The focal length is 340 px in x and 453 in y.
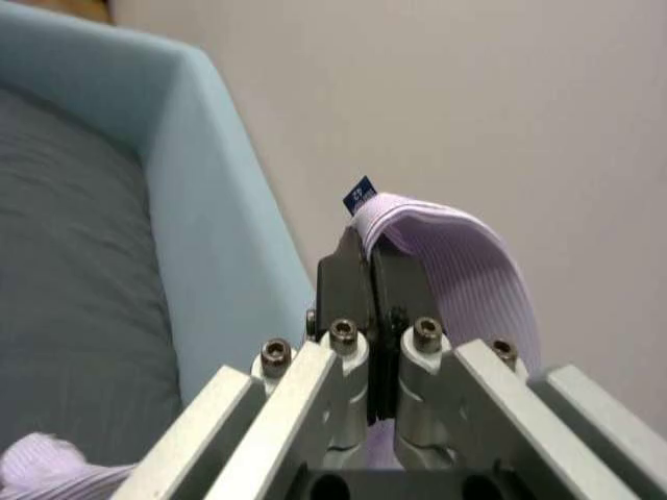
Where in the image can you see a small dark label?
(360, 196)

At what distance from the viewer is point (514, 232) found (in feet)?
1.526

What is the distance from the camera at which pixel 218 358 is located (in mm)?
813
